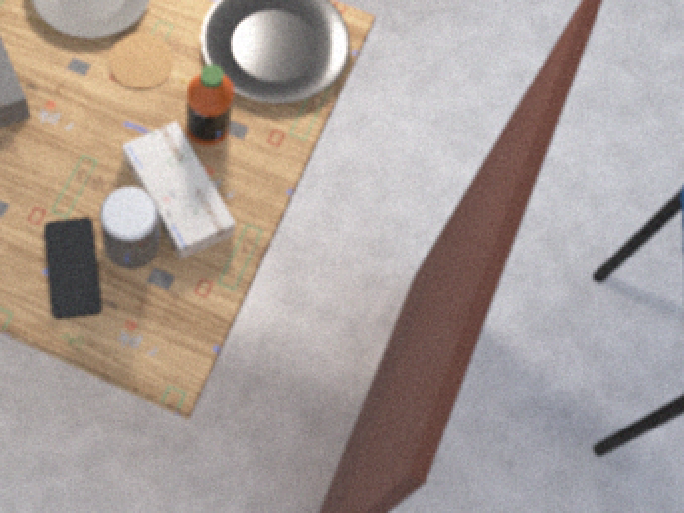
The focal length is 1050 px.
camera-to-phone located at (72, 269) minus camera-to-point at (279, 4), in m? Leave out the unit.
-0.2
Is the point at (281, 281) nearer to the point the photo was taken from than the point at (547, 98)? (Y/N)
N
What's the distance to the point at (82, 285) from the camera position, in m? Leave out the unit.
1.3
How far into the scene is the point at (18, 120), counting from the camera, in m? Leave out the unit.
1.4
